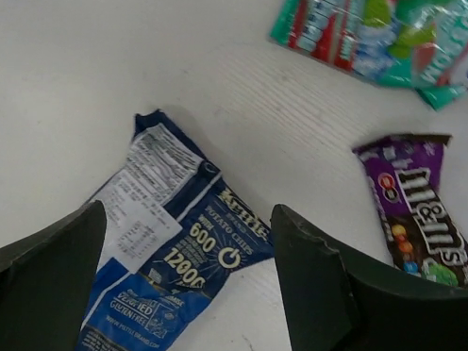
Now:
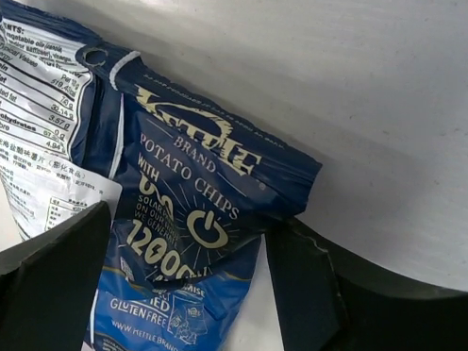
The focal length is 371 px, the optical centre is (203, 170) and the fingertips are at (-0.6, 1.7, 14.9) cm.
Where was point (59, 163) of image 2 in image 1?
[155, 205]
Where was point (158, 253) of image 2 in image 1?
[184, 268]
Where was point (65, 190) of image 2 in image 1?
[148, 220]
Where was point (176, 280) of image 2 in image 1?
[189, 286]
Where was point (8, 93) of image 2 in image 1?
[149, 161]
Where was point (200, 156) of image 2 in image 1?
[238, 224]
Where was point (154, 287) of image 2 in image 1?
[173, 288]
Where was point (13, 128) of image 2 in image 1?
[142, 179]
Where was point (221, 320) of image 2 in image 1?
[184, 323]
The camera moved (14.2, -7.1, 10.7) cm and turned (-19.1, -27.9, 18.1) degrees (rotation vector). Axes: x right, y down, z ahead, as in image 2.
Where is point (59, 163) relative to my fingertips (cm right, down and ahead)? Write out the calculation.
In image 1: (155, 205)
Lens distortion: small
Corrected for the turn = (155, 205) rotated by (19.1, 27.9, -18.1) degrees = (335, 61)
Disparity in x = 335 - 59 = 276 px
Pixels from centre = 335 - 203 = 132 px
Depth = (focal length · move right - pixels from centre · move ahead) / disparity = (371 · 14.2 - 132 · 10.7) / 276 = (5268.2 - 1412.4) / 276 = 3855.8 / 276 = 14.0 cm
Right of the camera = (x - centre x) · depth / focal length = (59 - 203) · 14.0 / 371 = -5.4 cm
Down from the camera = (y - centre y) · depth / focal length = (163 - 170) · 14.0 / 371 = -0.3 cm
Offset = (right, down, depth) - fingertips = (-5.4, -0.3, 14.0) - (-0.6, 1.7, 14.9) = (-4.8, -2.0, -0.9) cm
Is that point where the fingertips would close? no
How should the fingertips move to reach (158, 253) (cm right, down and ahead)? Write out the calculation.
In image 1: (184, 268)
Lens distortion: small
Corrected for the turn = (184, 268) rotated by (19.1, 27.9, -18.1) degrees = (387, 116)
Disparity in x = 387 - 158 = 229 px
Pixels from centre = 387 - 203 = 184 px
Depth = (focal length · move right - pixels from centre · move ahead) / disparity = (371 · 14.2 - 184 · 10.7) / 229 = (5268.2 - 1968.8) / 229 = 3299.4 / 229 = 14.4 cm
Right of the camera = (x - centre x) · depth / focal length = (158 - 203) · 14.4 / 371 = -1.7 cm
Down from the camera = (y - centre y) · depth / focal length = (253 - 170) · 14.4 / 371 = 3.2 cm
Offset = (right, down, depth) - fingertips = (-1.7, 3.2, 14.4) - (-0.6, 1.7, 14.9) = (-1.1, 1.5, -0.5) cm
Is that point where the fingertips would close? yes
